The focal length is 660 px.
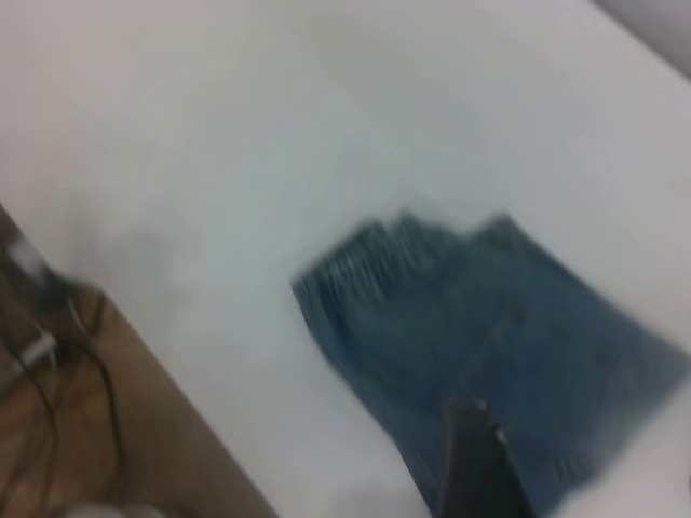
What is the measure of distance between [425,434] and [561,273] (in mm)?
177

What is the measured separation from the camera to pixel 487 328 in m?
0.542

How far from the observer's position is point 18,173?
61.1 cm

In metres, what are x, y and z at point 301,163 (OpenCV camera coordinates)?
(-0.035, -0.093, 0.601)

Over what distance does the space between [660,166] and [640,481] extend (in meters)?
0.269

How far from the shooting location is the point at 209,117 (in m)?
0.617

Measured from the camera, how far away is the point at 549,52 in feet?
2.040

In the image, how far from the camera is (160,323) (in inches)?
22.33

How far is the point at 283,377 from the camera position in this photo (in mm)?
549

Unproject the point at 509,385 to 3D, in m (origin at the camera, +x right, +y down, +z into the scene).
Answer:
(0.135, 0.096, 0.525)

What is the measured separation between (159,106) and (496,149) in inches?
12.42

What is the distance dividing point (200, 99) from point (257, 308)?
0.210m

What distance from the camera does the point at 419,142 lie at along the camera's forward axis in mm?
601

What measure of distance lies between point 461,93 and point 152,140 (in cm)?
29.0

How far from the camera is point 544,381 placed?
0.524m

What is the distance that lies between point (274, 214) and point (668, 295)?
1.116 ft

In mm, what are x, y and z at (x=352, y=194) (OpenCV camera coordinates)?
(12, -63, 589)

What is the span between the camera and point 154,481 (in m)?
0.528
